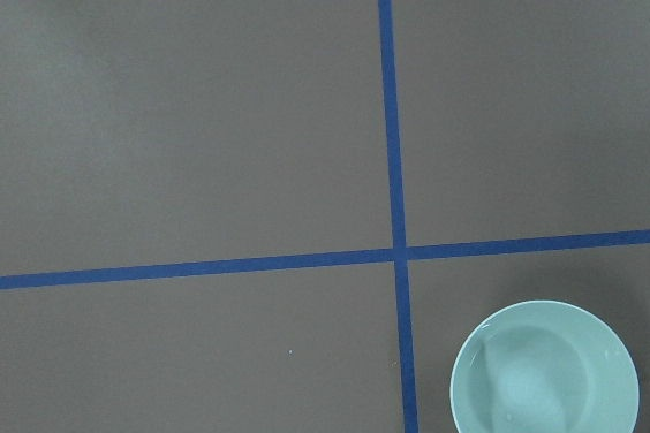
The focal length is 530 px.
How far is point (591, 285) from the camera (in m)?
0.39
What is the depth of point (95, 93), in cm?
42.2
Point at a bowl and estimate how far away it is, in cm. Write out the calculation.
Location: (546, 396)
Edge pixels: (451, 394), (639, 394)
Size in the image = 639 − 451 = 188 px
True size ≈ 12.4 cm
Distance from the camera = focal length × true size ÷ size in the image = 530 × 12.4 ÷ 188 = 35.0 cm
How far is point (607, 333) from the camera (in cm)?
36.2
